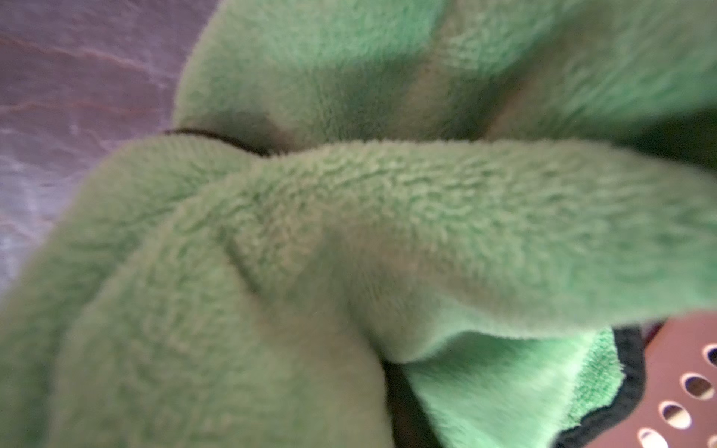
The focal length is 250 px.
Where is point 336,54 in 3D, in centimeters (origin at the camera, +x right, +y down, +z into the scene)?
(-0.5, -3.8, 6.1)

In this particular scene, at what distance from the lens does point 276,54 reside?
0.06 metres

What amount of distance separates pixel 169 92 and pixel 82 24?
0.03 metres

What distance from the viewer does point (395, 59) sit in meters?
0.06

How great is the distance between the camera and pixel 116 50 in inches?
2.79

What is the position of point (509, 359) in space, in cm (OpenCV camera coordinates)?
(4.4, 3.7, 7.2)

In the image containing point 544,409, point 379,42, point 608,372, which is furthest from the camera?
point 608,372

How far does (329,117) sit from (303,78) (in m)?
0.01

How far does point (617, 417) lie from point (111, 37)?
23.1 cm

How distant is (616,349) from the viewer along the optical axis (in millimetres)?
116

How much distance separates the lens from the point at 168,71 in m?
0.07

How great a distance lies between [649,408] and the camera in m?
0.12

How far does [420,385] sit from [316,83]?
0.277ft

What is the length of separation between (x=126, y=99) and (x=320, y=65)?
60mm

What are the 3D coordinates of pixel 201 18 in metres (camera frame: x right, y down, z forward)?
(-0.044, -0.055, 0.072)

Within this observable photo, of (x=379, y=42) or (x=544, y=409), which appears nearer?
(x=379, y=42)

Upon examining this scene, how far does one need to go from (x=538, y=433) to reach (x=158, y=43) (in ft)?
0.54

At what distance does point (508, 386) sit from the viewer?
0.243 ft

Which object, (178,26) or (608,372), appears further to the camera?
(608,372)

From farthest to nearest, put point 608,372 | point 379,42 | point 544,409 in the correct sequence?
point 608,372
point 544,409
point 379,42

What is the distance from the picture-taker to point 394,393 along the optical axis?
70 mm

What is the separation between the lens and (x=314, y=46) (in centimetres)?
6.1
